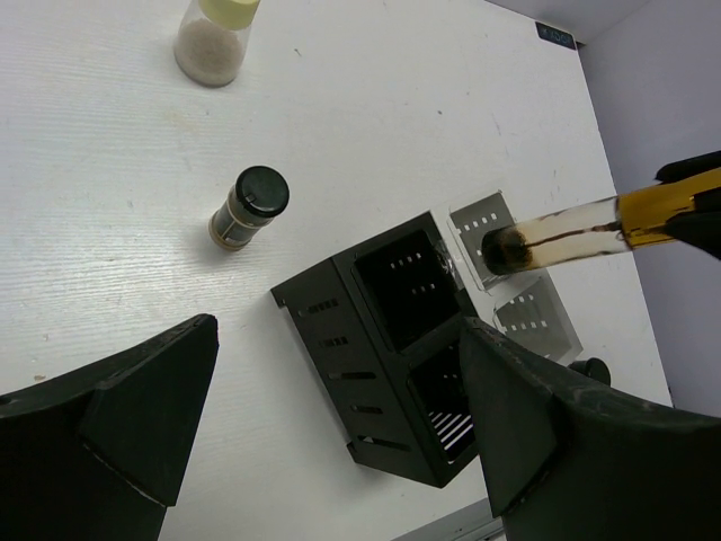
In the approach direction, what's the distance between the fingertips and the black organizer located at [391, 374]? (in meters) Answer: 0.065 m
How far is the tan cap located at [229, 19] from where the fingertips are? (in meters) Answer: 0.328 m
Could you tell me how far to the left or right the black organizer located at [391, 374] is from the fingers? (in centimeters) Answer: Right 3.3 cm
